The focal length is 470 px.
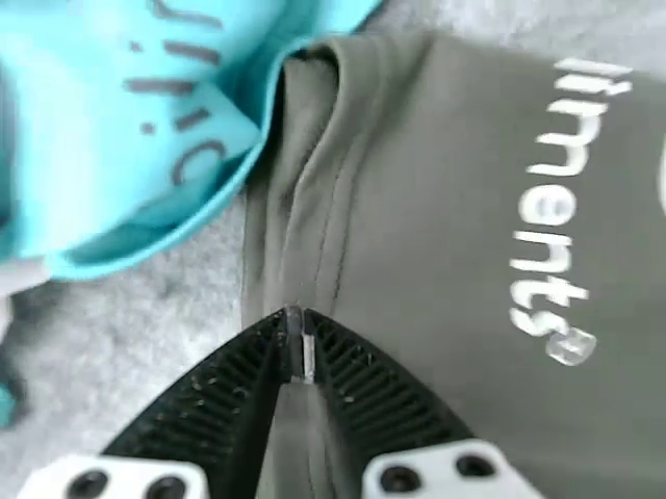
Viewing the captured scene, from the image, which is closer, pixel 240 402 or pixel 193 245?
pixel 240 402

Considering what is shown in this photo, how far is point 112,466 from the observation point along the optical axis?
2.88 inches

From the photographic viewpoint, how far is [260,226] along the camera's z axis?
0.139 meters

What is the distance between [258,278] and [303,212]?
0.024 metres

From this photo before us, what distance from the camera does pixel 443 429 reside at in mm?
83

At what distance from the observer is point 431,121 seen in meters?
0.139

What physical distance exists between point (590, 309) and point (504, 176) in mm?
48

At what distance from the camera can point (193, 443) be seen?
8.2 cm

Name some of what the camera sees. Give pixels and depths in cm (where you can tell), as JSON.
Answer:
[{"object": "olive shirt", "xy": [447, 208], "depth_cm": 14.1}, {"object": "teal shirt", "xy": [135, 126]}]

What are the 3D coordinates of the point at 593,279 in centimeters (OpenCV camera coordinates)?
(8.2, 1.1, 14.3)

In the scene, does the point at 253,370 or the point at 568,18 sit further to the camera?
the point at 568,18

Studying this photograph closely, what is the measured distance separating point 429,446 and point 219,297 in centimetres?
8.5

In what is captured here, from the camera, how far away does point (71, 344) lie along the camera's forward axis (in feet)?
0.480

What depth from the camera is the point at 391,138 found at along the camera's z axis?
13.9cm

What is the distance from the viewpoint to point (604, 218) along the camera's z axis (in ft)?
0.466

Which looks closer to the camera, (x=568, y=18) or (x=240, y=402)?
(x=240, y=402)

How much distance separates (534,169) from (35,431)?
174mm

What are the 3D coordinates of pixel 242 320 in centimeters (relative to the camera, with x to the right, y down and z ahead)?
(-2.4, 2.4, 14.5)
